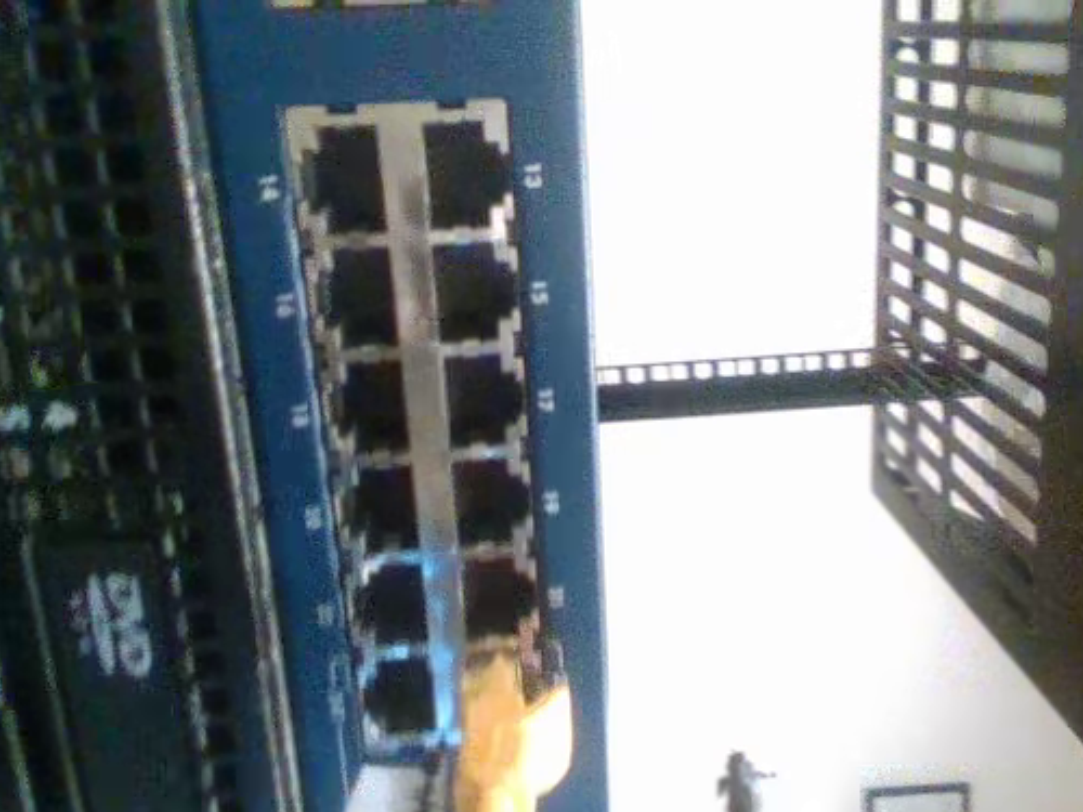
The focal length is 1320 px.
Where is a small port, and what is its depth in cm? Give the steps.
Position in the image: (475, 280)
Edge pixels: (472, 246), (479, 339)
Span in pixels = √((479 - 472)² + (339 - 246)²) = 93 px
Real span ≈ 1.2 cm
Depth = focal length × real span / span in pixels = 1320 × 1.2 / 93 = 17.0 cm
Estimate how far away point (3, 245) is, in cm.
14.6
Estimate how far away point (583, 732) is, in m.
0.188
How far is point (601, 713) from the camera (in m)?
0.187
